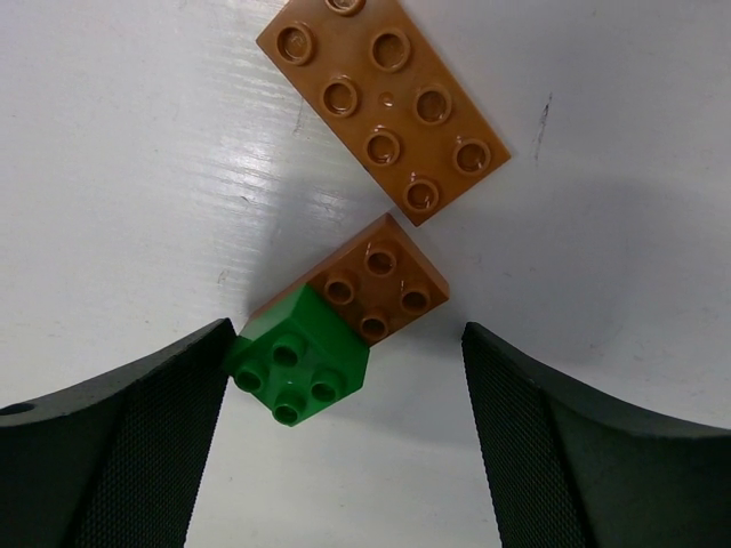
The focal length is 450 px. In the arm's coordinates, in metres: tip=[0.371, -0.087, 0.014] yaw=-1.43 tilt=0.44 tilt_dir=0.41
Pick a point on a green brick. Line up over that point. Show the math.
Green brick: at (299, 368)
Going straight down, the gripper lands at: (346, 329)
Offset right in the image ≈ -0.010 m
Offset up in the image ≈ 0.000 m
Image right, in the arm's axes = (cos(yaw), sin(yaw)) = (cos(-1.43), sin(-1.43)) = (0.140, -0.990)
Image up, in the arm's axes = (-sin(yaw), cos(yaw)) = (0.990, 0.140)
Move = offset right × image right + offset up × image up = -0.010 × (0.140, -0.990) + 0.000 × (0.990, 0.140) = (-0.001, 0.010) m
Goal = tip + move = (0.371, -0.087) + (-0.001, 0.010) = (0.370, -0.077) m
Distance to move = √((-0.001)² + 0.010²) = 0.010 m
Lined up before moving (within 0.02 m)? 0.010 < 0.02, so yes
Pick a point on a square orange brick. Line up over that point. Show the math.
Square orange brick: at (383, 280)
Going straight down, the gripper lands at: (346, 329)
Offset right in the image ≈ 0.012 m
Offset up in the image ≈ 0.022 m
Image right, in the arm's axes = (cos(yaw), sin(yaw)) = (cos(-1.43), sin(-1.43)) = (0.140, -0.990)
Image up, in the arm's axes = (-sin(yaw), cos(yaw)) = (0.990, 0.140)
Move = offset right × image right + offset up × image up = 0.012 × (0.140, -0.990) + 0.022 × (0.990, 0.140) = (0.023, -0.009) m
Goal = tip + move = (0.371, -0.087) + (0.023, -0.009) = (0.394, -0.096) m
Distance to move = √(0.023² + (-0.009)²) = 0.025 m
Lined up before moving (within 0.02 m)? 0.025 ≥ 0.02, so no
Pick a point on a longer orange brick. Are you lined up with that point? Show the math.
Longer orange brick: at (383, 103)
Going straight down, the gripper lands at: (346, 329)
Offset right in the image ≈ 0.011 m
Offset up in the image ≈ 0.071 m
Image right, in the arm's axes = (cos(yaw), sin(yaw)) = (cos(-1.43), sin(-1.43)) = (0.140, -0.990)
Image up, in the arm's axes = (-sin(yaw), cos(yaw)) = (0.990, 0.140)
Move = offset right × image right + offset up × image up = 0.011 × (0.140, -0.990) + 0.071 × (0.990, 0.140) = (0.072, -0.001) m
Goal = tip + move = (0.371, -0.087) + (0.072, -0.001) = (0.443, -0.088) m
Distance to move = √(0.072² + (-0.001)²) = 0.072 m
Lined up (within 0.02 m)? 0.072 ≥ 0.02, so no
